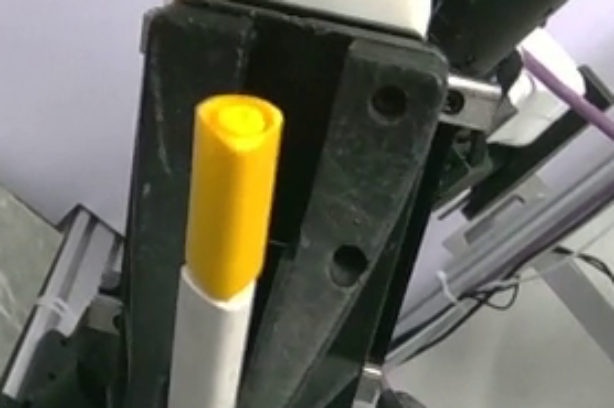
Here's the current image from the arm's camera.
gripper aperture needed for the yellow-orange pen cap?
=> 0.012m.
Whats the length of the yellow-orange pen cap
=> 0.032m.
